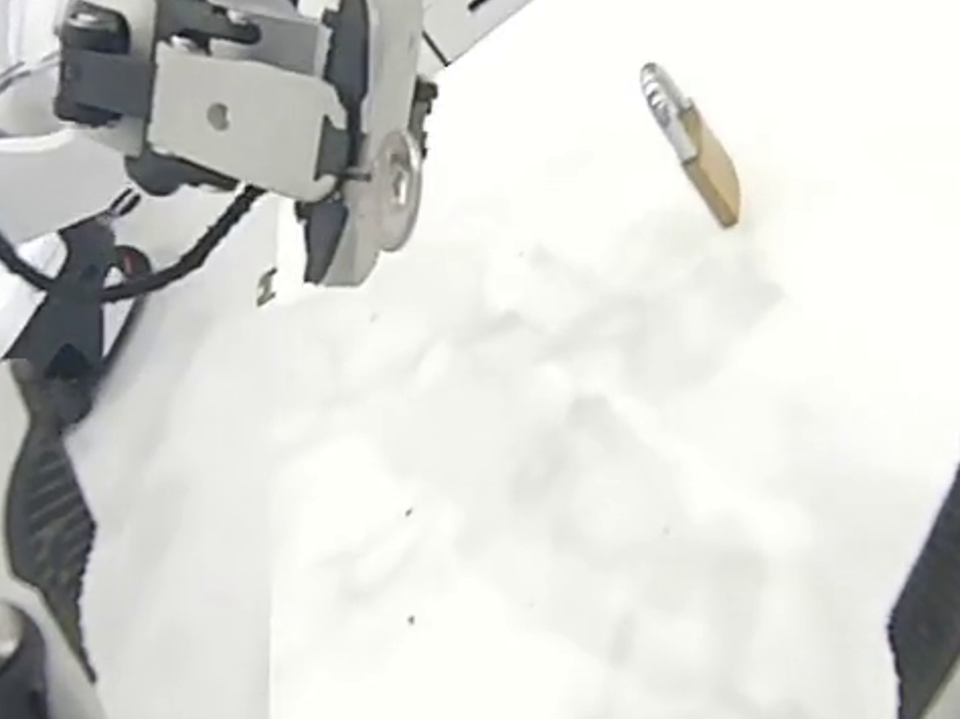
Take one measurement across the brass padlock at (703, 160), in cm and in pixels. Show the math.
Real size ≈ 6.9 cm
Opposite edges: (642, 65), (740, 216)
Size in the image = √((740 - 642)² + (216 - 65)²) = 180 px
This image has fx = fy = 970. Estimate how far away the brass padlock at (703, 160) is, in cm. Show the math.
Distance from the camera = focal length · real size / size in the image = 970 · 6.9 / 180 = 37.2 cm
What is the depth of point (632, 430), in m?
0.336
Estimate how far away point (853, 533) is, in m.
0.257
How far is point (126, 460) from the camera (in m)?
2.570
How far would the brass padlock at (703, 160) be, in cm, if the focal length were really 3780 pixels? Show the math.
Distance from the camera = focal length · real size / size in the image = 3780 · 6.9 / 180 = 144.9 cm
